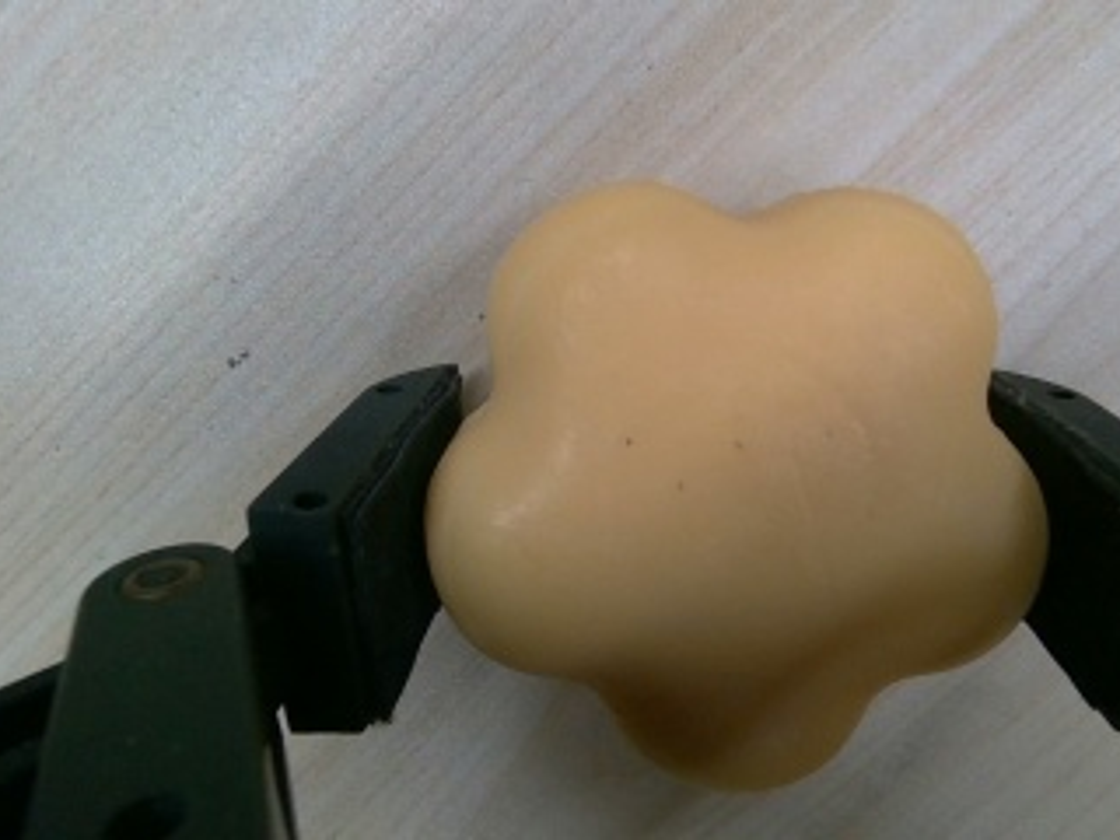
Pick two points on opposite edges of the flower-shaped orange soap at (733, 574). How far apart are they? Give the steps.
Physical size ≈ 5.4 cm
Opposite edges: (724, 789), (750, 215)
Size in the image = √((750 - 724)² + (789 - 215)²) = 575 px
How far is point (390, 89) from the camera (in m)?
0.095
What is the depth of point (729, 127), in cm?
9.8
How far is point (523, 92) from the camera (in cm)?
9.6
